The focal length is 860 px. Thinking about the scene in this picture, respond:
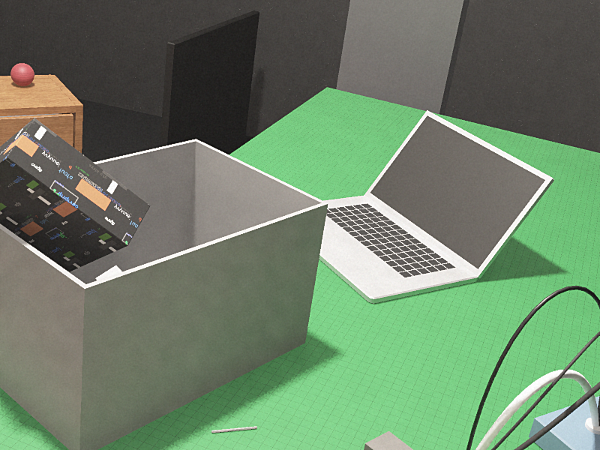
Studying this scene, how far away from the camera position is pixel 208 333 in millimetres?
1042

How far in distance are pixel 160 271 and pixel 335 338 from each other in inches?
15.29

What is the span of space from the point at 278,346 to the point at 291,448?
18.6 cm

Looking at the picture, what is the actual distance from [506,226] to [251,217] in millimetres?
481

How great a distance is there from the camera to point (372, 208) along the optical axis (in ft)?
5.407

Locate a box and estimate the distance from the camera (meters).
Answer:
(64,199), 0.920 meters

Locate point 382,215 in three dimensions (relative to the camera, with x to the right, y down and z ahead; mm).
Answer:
(155, -18, 1623)

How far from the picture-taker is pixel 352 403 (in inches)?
43.72

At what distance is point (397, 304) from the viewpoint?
4.453 ft

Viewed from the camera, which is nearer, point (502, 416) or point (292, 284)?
point (502, 416)

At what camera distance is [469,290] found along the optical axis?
4.691ft

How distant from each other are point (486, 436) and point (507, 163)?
71.7cm

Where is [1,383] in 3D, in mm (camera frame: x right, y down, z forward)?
(-362, 192, 1041)

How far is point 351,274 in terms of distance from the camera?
1.398 m

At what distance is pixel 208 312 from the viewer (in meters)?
1.026

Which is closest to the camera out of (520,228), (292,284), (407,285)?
(292,284)

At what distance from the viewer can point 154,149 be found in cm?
121.4

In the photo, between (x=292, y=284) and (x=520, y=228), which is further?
(x=520, y=228)

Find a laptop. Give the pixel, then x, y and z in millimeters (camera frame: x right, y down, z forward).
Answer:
[430, 214], at (240, -19, 1574)
